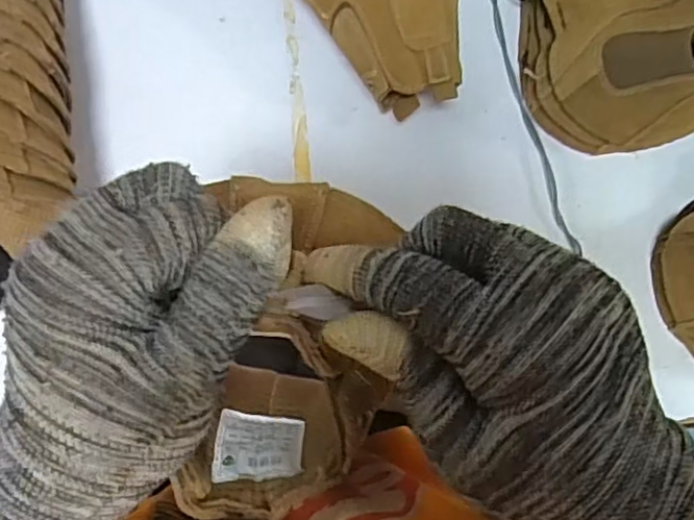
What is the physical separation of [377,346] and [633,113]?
437 millimetres

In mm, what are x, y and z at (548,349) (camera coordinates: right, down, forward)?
(59, 26, 187)

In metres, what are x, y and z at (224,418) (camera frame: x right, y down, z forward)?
(-0.055, 0.072, 0.291)

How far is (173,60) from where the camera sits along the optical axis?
64.4cm

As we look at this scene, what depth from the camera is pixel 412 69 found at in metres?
0.565

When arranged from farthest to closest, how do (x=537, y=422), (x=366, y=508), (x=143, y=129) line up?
(x=143, y=129) > (x=366, y=508) > (x=537, y=422)

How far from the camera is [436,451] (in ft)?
0.673

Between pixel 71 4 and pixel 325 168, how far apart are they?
0.281 m

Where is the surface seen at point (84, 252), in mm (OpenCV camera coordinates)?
(-76, -1, 192)

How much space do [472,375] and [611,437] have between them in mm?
45

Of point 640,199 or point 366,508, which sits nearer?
point 366,508

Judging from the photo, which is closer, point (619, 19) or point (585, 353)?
point (585, 353)

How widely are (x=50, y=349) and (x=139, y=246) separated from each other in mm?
38

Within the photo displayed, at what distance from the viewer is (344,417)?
0.772 feet

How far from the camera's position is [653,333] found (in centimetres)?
64.5

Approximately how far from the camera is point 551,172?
632 mm

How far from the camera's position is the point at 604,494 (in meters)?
0.194

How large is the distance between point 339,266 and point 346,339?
0.025 m

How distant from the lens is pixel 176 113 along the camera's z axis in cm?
63.5

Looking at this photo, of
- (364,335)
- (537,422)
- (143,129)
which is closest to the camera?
(537,422)

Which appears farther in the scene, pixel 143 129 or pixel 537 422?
pixel 143 129

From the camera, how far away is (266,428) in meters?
0.289
